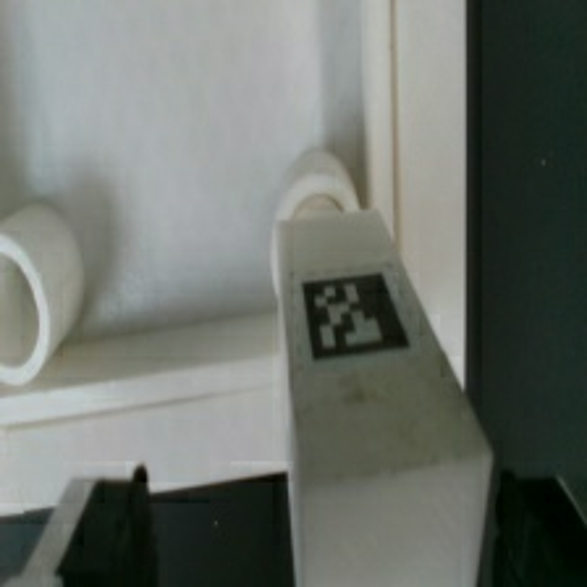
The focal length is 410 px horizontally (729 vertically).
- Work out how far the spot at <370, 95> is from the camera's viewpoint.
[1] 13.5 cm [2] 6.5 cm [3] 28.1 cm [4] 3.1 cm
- 1
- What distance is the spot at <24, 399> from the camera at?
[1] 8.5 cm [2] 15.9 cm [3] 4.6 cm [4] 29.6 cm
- 2
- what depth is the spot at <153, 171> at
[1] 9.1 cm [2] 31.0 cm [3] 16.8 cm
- 3
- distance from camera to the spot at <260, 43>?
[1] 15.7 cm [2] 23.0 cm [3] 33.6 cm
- 1
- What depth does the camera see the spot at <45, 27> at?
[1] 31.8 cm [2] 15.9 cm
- 2
